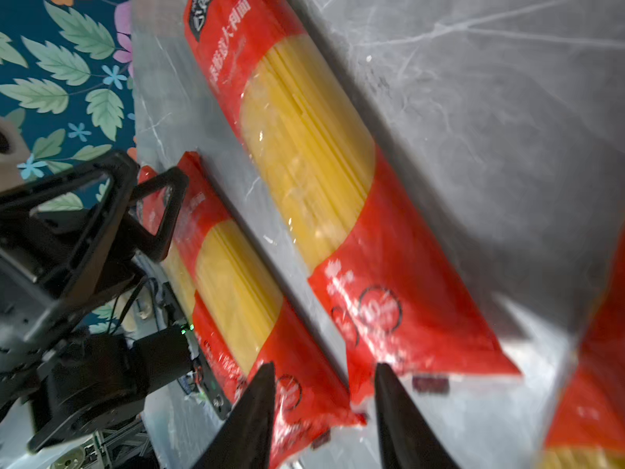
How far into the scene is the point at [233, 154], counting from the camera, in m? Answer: ~0.242 m.
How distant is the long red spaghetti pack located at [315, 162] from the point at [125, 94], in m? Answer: ~0.499 m.
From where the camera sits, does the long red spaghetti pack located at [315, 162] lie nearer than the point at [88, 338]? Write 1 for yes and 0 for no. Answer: 1
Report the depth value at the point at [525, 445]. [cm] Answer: ~11.8 cm.
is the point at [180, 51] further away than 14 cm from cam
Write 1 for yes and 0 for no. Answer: 1
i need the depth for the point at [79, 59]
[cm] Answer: ~40.6 cm.
